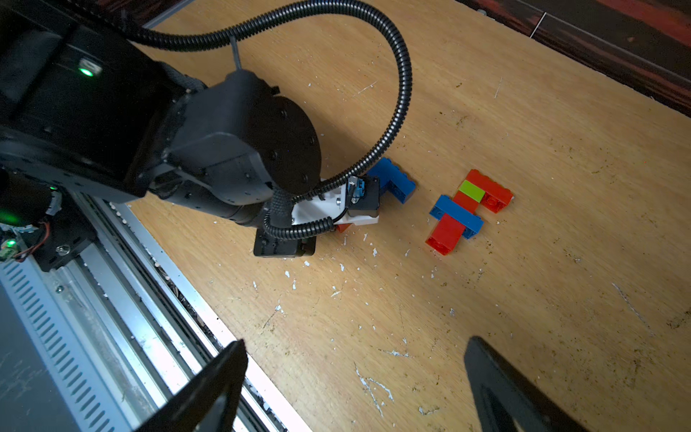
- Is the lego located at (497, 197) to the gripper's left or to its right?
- Right, judging by the image.
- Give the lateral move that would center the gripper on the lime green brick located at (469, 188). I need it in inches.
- Just about 6 inches right.
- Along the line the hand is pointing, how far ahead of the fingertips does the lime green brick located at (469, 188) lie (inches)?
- Something like 10 inches.
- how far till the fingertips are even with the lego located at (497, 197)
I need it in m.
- Something like 0.24 metres.
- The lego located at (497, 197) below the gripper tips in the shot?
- No.
